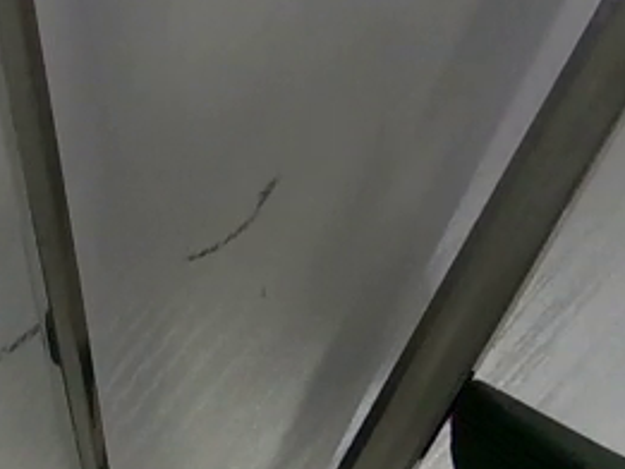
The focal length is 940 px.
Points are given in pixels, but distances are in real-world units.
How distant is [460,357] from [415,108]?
4.3cm

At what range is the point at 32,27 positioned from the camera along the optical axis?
135 millimetres

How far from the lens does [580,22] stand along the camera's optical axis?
0.474 ft

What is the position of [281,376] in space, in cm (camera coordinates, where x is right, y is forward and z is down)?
(-0.5, 15.8, 2.4)

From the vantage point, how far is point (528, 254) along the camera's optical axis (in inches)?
6.09

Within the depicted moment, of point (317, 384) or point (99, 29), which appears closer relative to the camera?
point (99, 29)

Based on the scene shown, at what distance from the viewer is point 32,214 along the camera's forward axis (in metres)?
0.144

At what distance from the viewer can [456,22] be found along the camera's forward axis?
5.60 inches

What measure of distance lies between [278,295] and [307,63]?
0.122 feet

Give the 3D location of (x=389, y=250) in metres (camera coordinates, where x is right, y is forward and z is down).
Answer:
(0.012, 0.153, 0.003)

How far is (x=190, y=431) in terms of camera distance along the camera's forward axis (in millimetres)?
159

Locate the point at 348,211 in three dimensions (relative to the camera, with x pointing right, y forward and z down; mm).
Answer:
(5, 150, -3)

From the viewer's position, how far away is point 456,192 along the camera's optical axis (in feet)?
0.494

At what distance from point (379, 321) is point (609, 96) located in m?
0.049

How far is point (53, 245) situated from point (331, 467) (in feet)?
0.203

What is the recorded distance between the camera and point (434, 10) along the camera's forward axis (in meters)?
0.141

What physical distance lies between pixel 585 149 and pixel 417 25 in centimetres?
3.3

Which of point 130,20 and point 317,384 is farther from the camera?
point 317,384

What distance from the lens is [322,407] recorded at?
161 millimetres
